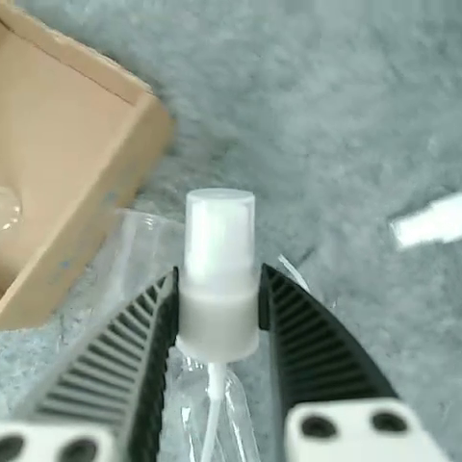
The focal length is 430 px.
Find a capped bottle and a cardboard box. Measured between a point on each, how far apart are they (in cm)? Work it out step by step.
Capped bottle: at (216, 322), depth: about 12.2 cm
Cardboard box: at (74, 201), depth: about 26.4 cm
Gap in the image plane: about 10.3 cm
Depth gap = 26.4 - 12.2 = 14.2 cm
Straight-line distance = sqrt(gap in the image plane^2 + depth gap^2) = sqrt(10.3^2 + 14.2^2) = 17.5 cm
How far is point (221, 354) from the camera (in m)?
0.12
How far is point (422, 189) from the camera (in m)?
0.28
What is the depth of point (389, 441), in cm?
7.1
